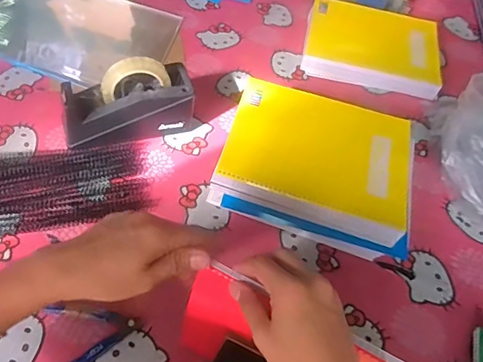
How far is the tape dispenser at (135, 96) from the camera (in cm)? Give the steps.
Opposite edges: (63, 111), (193, 88)
Real span ~ 20.4 cm
Apparent span = sqrt((193 - 63)**2 + (111 - 88)**2) = 132 px
Focal length ~ 470 px
Distance from the camera = focal length * real span / apparent span = 470 * 20.4 / 132 = 72.6 cm
